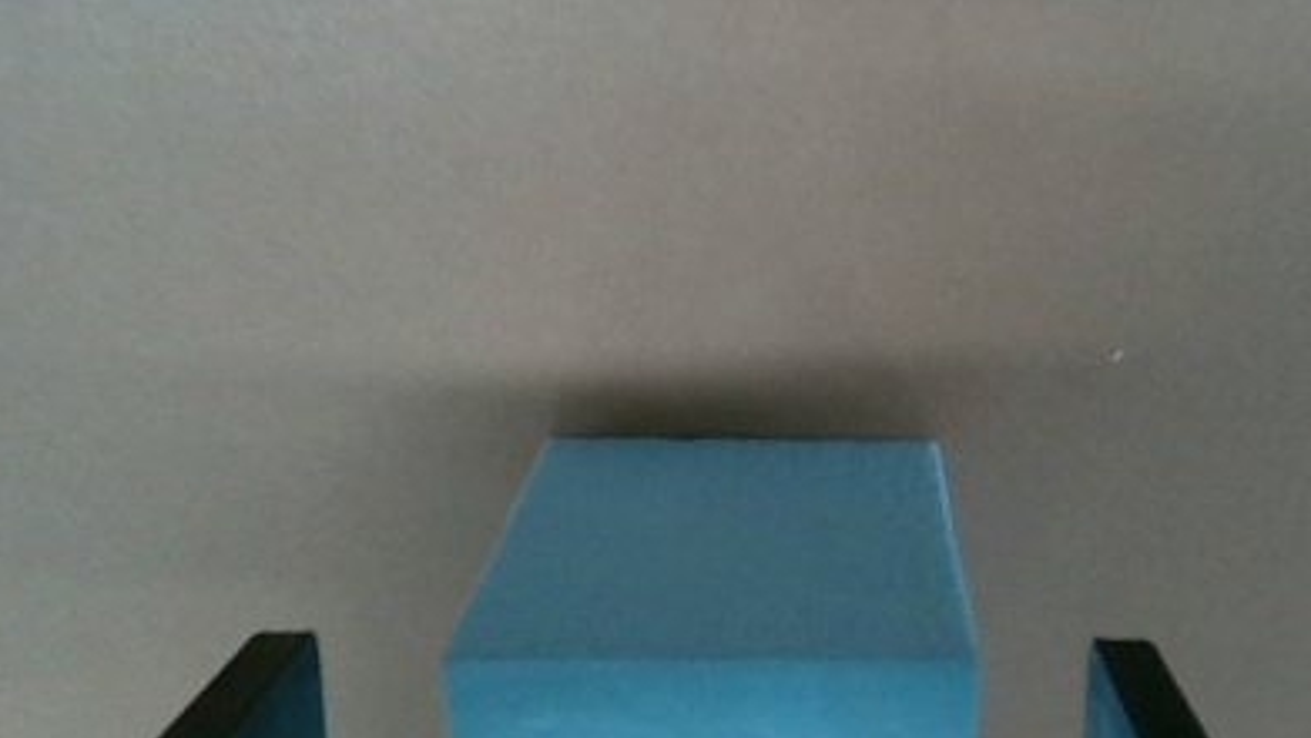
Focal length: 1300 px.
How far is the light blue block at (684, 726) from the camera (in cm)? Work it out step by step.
True span ≈ 5.8 cm
Endpoints: (450, 726), (974, 726)
Span in the image = 974 − 450 = 524 px
Depth = focal length × true span ÷ span in the image = 1300 × 5.8 ÷ 524 = 14.4 cm
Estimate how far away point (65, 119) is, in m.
0.186
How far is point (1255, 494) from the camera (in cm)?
19.9
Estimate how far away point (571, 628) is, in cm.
14.8
